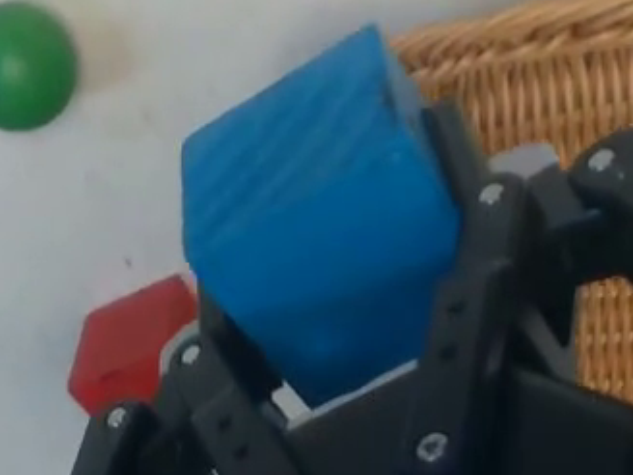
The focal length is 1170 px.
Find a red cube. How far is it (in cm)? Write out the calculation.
Pixel: (128, 346)
Opposite edges: (88, 414), (160, 280)
Apparent size = √((160 − 88)² + (414 − 280)²) = 152 px
Physical size ≈ 6.6 cm
Depth = focal length × physical size / apparent size = 1170 × 6.6 / 152 = 50.8 cm
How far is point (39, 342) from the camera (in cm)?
53.2
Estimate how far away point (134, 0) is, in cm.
42.0
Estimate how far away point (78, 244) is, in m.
0.49
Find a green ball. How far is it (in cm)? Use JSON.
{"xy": [12, 62], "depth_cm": 39.9}
